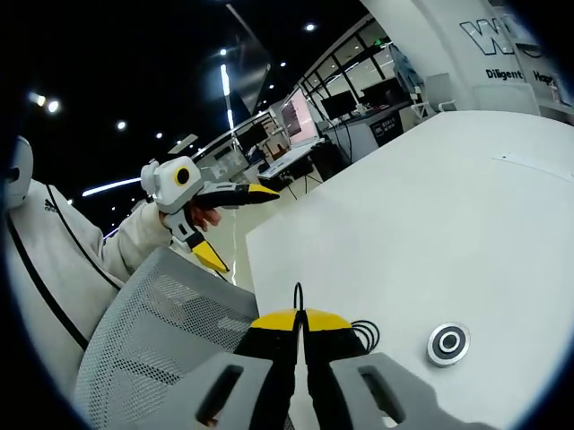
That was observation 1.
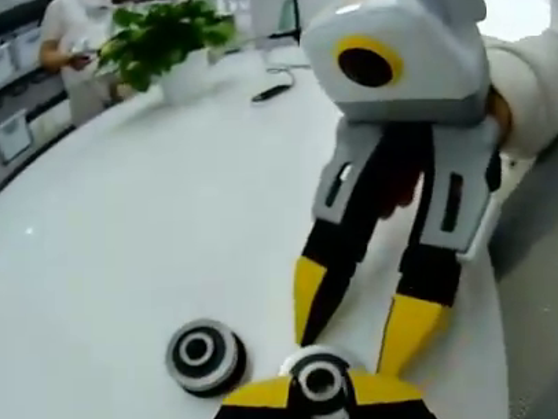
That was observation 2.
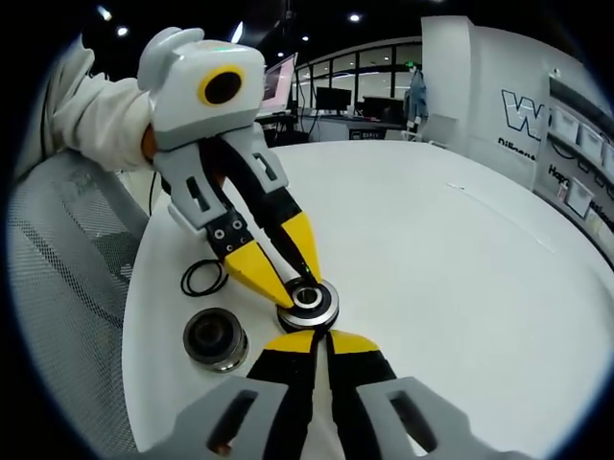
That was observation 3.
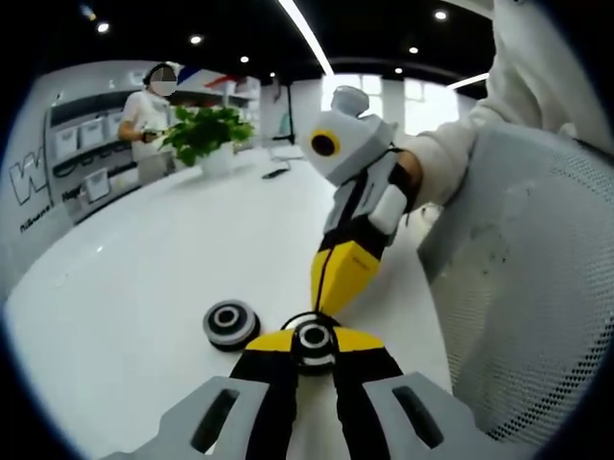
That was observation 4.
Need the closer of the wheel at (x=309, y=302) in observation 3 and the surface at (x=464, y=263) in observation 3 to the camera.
The wheel at (x=309, y=302) in observation 3

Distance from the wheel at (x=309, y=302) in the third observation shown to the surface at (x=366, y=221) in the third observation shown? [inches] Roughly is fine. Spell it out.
Six inches

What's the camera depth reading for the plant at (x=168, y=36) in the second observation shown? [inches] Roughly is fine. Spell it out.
Twenty-two inches

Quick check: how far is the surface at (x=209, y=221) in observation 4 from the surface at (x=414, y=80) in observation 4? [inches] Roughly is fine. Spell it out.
Two hundred twenty-four inches

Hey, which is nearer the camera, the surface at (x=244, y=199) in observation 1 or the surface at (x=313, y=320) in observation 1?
The surface at (x=313, y=320) in observation 1

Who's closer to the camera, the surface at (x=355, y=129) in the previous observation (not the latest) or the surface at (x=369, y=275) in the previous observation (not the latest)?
The surface at (x=369, y=275) in the previous observation (not the latest)

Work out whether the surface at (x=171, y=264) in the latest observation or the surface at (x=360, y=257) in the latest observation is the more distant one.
The surface at (x=171, y=264) in the latest observation

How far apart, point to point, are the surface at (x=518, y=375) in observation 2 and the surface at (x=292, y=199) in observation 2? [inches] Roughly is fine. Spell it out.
Nine inches

